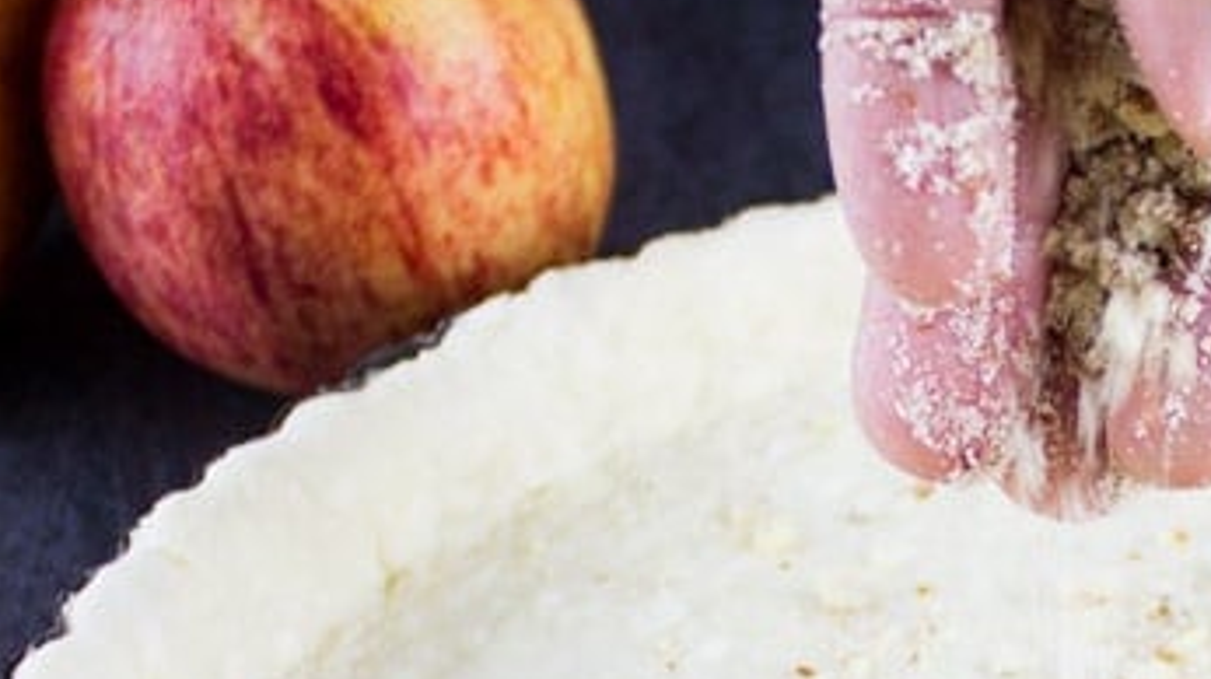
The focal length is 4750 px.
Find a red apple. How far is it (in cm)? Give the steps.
Pixel: (330, 117)
Edge pixels: (71, 201), (589, 33)
Apparent size = √((589 - 71)² + (201 - 33)²) = 545 px
True size ≈ 6.8 cm
Depth = focal length × true size / apparent size = 4750 × 6.8 / 545 = 59.3 cm
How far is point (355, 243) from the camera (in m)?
0.593
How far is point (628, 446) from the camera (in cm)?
59.0
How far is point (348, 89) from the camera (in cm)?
58.4
